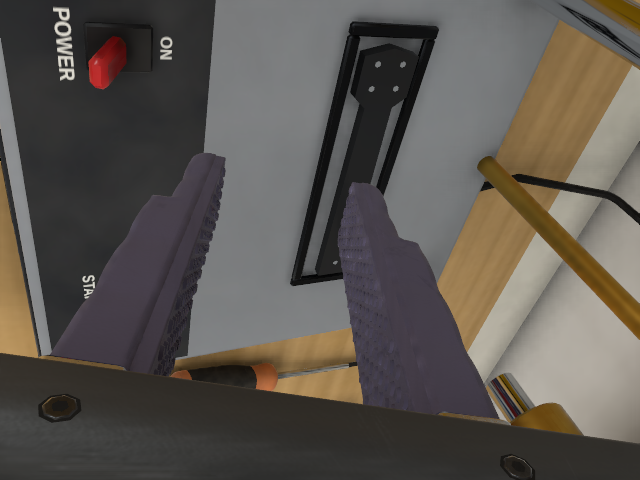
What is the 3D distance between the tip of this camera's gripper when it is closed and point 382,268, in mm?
71

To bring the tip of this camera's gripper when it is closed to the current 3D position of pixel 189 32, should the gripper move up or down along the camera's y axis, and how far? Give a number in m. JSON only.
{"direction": "up", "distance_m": 0.072}

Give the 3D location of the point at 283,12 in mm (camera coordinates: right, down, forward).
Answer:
(-16, -98, 248)

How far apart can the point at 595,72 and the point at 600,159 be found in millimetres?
108

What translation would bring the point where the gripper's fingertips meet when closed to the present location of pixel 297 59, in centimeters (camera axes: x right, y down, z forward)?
(0.3, -6.9, 5.8)

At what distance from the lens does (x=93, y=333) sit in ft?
0.322

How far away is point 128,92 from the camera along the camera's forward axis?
24.6cm

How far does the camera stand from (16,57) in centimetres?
22.0

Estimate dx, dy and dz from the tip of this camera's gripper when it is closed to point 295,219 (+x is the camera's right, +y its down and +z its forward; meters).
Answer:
(-0.001, 0.003, 0.128)

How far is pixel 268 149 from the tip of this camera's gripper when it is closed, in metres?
0.093

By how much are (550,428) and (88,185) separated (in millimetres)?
221

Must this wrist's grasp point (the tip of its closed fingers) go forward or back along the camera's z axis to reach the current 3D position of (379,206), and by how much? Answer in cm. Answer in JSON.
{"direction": "back", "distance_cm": 2.1}

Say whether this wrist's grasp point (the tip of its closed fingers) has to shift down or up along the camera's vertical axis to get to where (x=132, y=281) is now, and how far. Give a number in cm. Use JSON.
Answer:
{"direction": "down", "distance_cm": 2.3}

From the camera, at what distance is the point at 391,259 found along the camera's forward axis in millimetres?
150

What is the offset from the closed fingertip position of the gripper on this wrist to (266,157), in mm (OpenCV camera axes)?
(-15, -28, 90)

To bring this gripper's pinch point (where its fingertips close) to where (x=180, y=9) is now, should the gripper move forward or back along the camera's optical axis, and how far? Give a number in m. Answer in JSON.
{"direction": "forward", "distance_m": 0.023}

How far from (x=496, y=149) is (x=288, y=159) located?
14.0 centimetres

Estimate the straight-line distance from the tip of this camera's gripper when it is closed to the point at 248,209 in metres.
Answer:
0.112

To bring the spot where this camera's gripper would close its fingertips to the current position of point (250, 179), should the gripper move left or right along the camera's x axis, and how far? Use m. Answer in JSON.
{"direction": "left", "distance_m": 0.024}

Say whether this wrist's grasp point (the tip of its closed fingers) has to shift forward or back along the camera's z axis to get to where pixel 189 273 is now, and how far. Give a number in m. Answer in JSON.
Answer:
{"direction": "back", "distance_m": 0.072}
